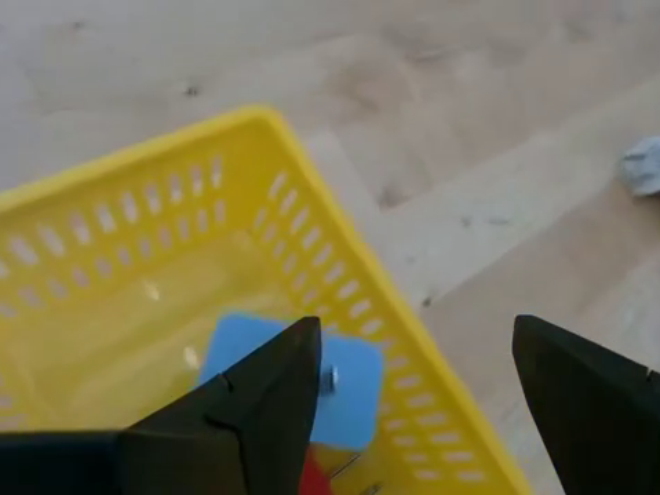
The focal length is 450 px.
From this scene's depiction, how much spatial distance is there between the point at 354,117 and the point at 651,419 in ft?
0.62

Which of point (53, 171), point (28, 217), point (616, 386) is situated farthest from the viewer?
point (53, 171)

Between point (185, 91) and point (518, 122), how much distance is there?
0.590ft

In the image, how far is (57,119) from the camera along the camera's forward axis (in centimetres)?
18.3

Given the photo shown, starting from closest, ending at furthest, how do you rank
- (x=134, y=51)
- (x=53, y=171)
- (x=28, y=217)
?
(x=28, y=217) → (x=53, y=171) → (x=134, y=51)

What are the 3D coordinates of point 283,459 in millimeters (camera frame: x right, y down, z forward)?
(-8, 37, 78)

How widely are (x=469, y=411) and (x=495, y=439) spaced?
1.1 cm

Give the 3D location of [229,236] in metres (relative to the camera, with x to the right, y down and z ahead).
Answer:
(-0.039, -0.004, 0.183)

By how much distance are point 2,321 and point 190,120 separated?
0.331 feet

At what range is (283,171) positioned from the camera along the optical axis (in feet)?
0.48

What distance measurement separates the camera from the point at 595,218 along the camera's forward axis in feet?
0.79

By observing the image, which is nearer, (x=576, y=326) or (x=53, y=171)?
(x=53, y=171)

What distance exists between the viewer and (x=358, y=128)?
0.22 metres

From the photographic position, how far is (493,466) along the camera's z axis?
0.408 feet

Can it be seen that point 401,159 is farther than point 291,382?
Yes

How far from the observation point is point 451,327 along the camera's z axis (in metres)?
0.20

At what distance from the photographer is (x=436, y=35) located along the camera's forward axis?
10.10 inches

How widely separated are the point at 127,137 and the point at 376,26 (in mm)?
144

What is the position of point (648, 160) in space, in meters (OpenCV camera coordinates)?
(0.187, -0.051, 0.244)

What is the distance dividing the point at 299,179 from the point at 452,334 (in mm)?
103

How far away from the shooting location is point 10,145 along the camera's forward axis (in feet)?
0.57

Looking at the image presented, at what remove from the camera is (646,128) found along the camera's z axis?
28.3 cm

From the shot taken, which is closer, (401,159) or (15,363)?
(15,363)
